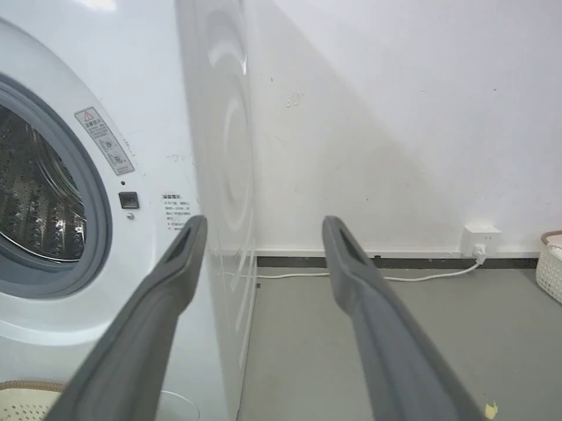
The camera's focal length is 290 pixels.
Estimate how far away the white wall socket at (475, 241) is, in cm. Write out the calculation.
Actual size ≈ 10.9 cm
Endpoints: (461, 241), (500, 241)
Size in the image = 500 − 461 = 39 px
Depth = focal length × actual size / size in the image = 290 × 10.9 / 39 = 81.1 cm
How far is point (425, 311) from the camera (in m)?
0.769
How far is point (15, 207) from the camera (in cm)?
55.8
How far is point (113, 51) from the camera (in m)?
0.267
